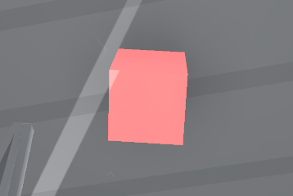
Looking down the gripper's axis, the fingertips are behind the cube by 2 in.
